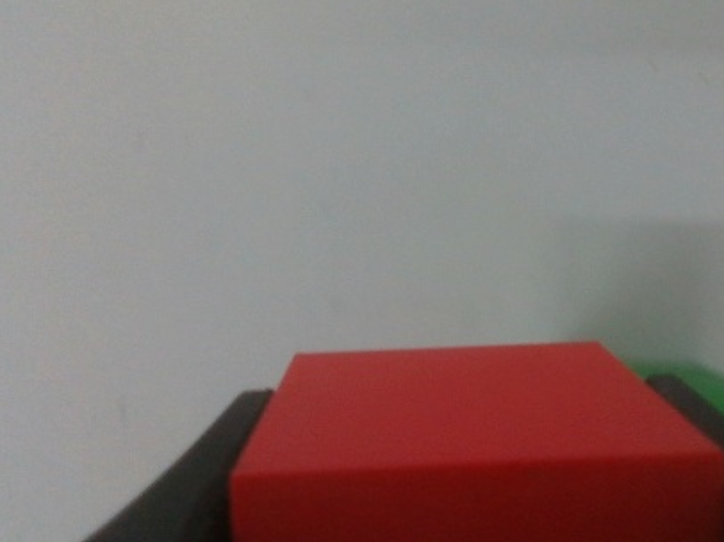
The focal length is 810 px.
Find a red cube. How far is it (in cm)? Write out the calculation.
Location: (464, 455)
Edges: (243, 452), (721, 452)
Apparent span = 721 − 243 = 478 px
Physical span ≈ 5.6 cm
Distance from the camera = focal length × physical span ÷ apparent span = 810 × 5.6 ÷ 478 = 9.5 cm
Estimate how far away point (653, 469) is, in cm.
9.5
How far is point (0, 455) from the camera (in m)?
0.251
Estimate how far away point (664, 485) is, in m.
0.095
